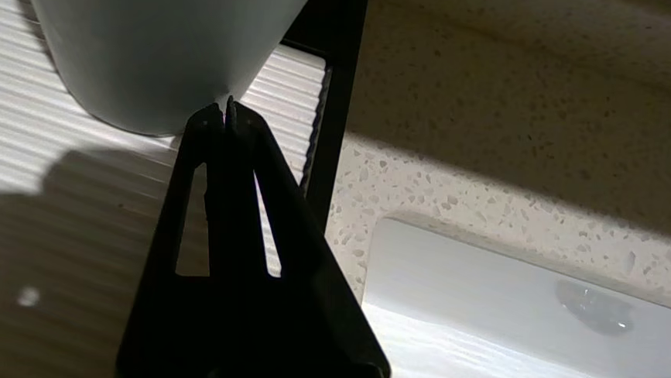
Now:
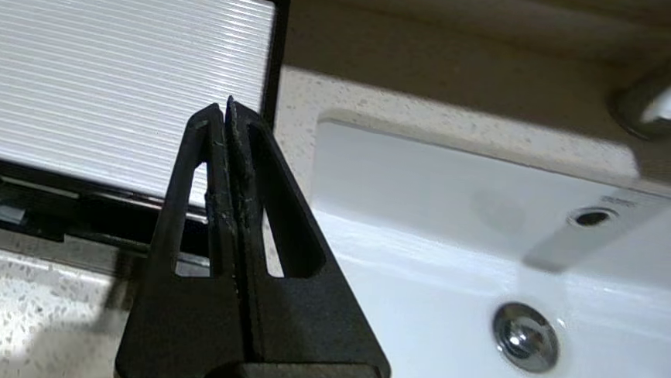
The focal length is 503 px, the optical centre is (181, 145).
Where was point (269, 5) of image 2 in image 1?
[319, 67]
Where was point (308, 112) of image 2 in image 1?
[360, 216]
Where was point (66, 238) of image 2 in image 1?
out of view
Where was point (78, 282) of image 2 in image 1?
out of view
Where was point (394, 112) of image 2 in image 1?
[499, 222]
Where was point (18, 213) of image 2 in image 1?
out of view
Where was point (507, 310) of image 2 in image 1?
out of view
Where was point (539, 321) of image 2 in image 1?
out of view
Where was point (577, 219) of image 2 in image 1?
out of view
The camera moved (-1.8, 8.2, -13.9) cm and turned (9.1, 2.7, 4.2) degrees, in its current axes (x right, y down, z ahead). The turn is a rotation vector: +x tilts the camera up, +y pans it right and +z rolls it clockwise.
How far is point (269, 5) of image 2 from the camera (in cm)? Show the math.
Same point in image 1: (319, 67)
Lens distortion: small
Corrected for the turn = (319, 67) rotated by (-9.1, -2.7, -4.2) degrees = (289, 139)
Parallax in y = 139 − 5 = 134 px
Pixels from centre = 139 − 145 = -6 px
Depth = (focal length × move down − pixels from centre × move ahead) ÷ parallax = (503 × 8.2 − (-6) × (-13.9)) ÷ 134 = (4124.6 − 83.4) ÷ 134 = 4041.2 ÷ 134 = 30.2 cm
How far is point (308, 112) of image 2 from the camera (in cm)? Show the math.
Same point in image 1: (360, 216)
Lens distortion: small
Corrected for the turn = (360, 216) rotated by (-9.1, -2.7, -4.2) degrees = (347, 285)
Parallax in y = 285 − 112 = 173 px
Pixels from centre = 285 − 145 = 140 px
Depth = (focal length × move down − pixels from centre × move ahead) ÷ parallax = (503 × 8.2 − 140 × (-13.9)) ÷ 173 = (4124.6 − (-1946)) ÷ 173 = 6070.6 ÷ 173 = 35.1 cm
